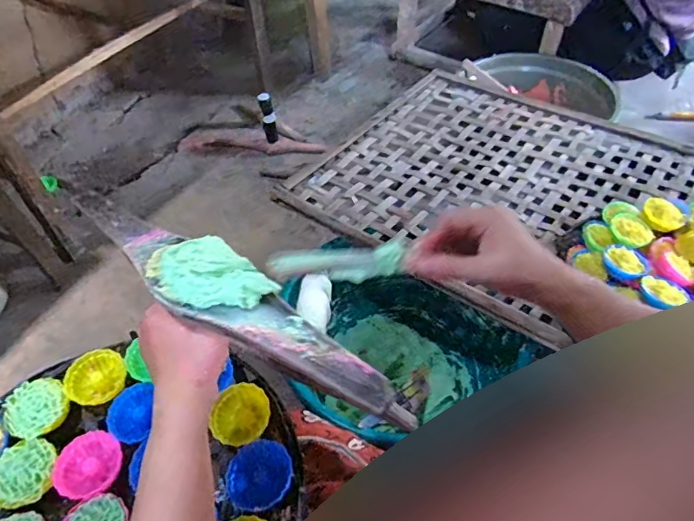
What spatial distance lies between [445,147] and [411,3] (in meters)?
0.76

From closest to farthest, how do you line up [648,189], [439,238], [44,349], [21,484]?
[439,238], [21,484], [648,189], [44,349]

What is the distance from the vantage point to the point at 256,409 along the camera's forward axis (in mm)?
501

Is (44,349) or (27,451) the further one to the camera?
(44,349)

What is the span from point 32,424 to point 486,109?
102.3 cm

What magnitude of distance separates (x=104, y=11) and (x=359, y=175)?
1.11 m

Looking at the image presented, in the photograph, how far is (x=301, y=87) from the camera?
63.67 inches

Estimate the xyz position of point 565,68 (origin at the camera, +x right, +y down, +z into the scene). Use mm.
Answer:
(600, -527, 1312)

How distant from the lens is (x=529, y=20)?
1356 mm

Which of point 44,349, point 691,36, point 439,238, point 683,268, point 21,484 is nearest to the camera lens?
point 439,238

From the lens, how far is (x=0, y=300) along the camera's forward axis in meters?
1.09

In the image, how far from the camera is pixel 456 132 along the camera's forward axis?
1042 mm

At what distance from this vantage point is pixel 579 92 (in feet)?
4.30

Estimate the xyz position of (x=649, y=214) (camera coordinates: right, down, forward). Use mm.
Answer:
(476, -72, 751)

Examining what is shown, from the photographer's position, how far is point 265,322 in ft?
1.04

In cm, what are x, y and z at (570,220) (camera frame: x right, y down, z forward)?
(41.1, -7.3, 87.7)

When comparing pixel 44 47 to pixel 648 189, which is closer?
pixel 648 189

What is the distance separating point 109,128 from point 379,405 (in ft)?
5.17

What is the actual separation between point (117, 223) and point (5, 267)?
952 mm

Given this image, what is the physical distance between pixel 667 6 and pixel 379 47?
2.818 feet

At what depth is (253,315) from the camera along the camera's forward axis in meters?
0.32

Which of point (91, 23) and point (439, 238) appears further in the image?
point (91, 23)

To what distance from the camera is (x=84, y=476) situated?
1.520ft
